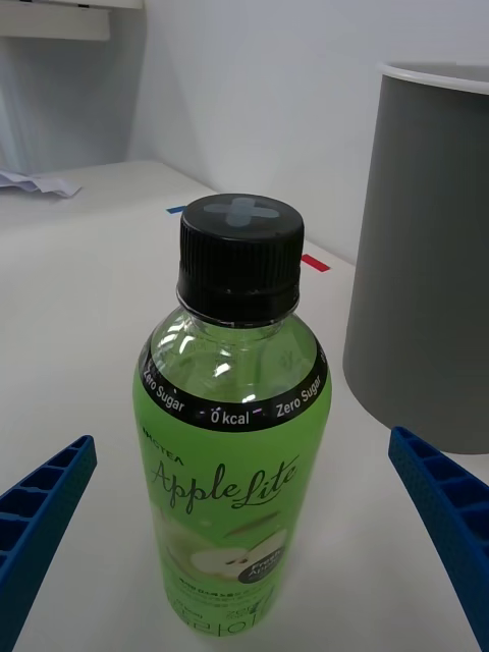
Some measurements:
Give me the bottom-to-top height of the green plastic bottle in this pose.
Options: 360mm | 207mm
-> 207mm
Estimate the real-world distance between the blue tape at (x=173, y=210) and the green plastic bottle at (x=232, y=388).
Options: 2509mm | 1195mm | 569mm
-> 569mm
